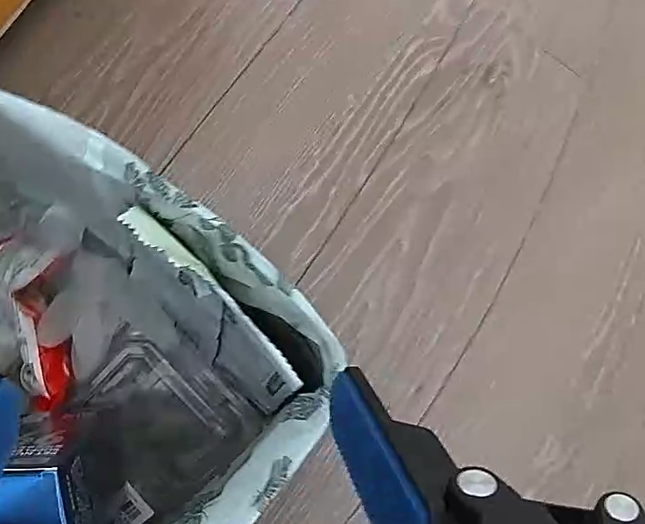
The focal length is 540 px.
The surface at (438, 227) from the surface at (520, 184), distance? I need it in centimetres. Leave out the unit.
9.1
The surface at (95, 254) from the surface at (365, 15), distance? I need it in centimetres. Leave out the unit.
32.7
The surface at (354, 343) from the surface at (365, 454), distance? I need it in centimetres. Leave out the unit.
30.7
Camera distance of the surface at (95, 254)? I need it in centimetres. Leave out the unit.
32.8
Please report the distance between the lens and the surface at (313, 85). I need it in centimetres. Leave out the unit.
44.7
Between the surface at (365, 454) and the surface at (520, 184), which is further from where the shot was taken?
surface at (520, 184)
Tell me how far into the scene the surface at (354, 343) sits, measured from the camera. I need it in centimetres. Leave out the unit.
40.6
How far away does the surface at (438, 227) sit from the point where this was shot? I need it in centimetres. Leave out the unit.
43.1
